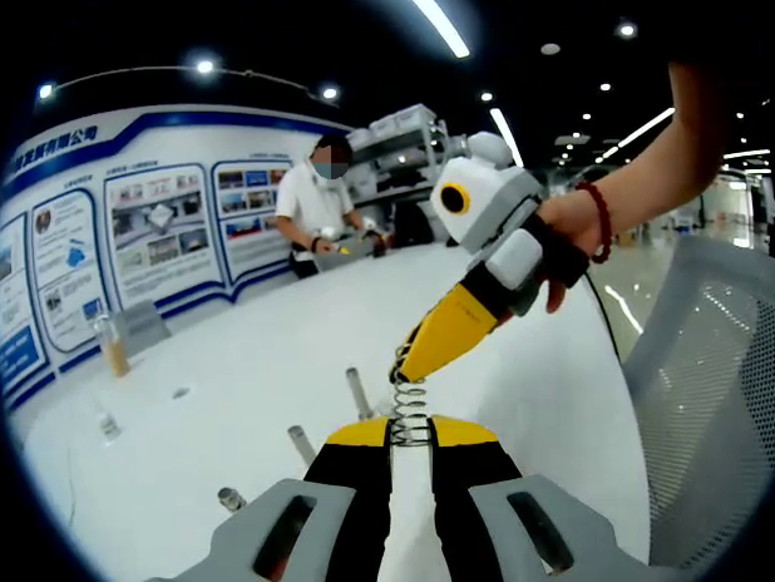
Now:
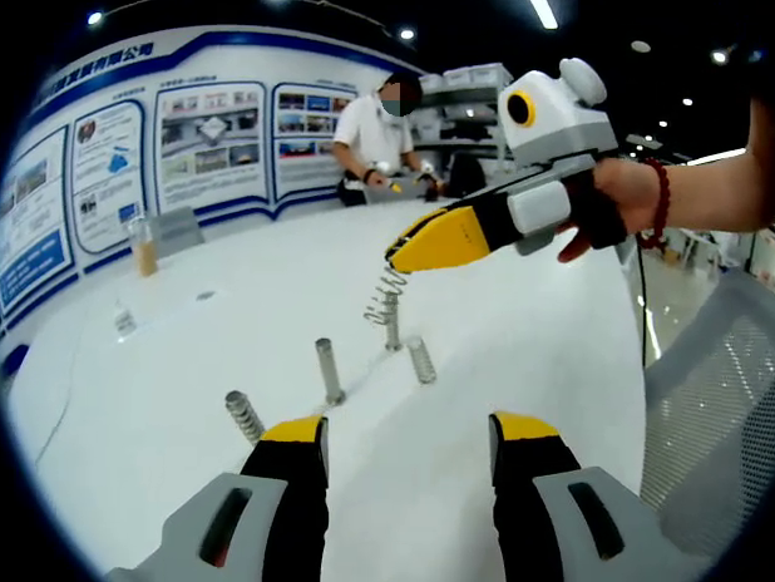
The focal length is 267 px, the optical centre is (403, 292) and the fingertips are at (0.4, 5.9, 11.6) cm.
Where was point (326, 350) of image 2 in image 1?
[299, 435]
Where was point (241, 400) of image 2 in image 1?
[232, 496]
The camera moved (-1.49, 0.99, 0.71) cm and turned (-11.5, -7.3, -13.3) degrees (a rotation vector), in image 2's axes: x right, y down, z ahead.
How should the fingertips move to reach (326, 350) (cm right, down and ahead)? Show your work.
Match in image 1: (299, 435)
Lens distortion: too large to triangulate
Depth ≈ 17.6 cm
Right of the camera ≈ -5.3 cm
Down from the camera ≈ 4.0 cm
Offset = (right, down, depth) - fingertips = (-5.3, 4.0, 17.6) - (0.4, 5.9, 11.6) = (-5.7, -1.9, 6.0) cm
Between the fingers? no
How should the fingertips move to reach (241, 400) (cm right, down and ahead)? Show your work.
Match in image 1: (232, 496)
Lens distortion: too large to triangulate
Depth ≈ 12.7 cm
Right of the camera ≈ -9.6 cm
Down from the camera ≈ 6.4 cm
Offset = (right, down, depth) - fingertips = (-9.6, 6.4, 12.7) - (0.4, 5.9, 11.6) = (-10.0, 0.5, 1.1) cm
Between the fingers? no
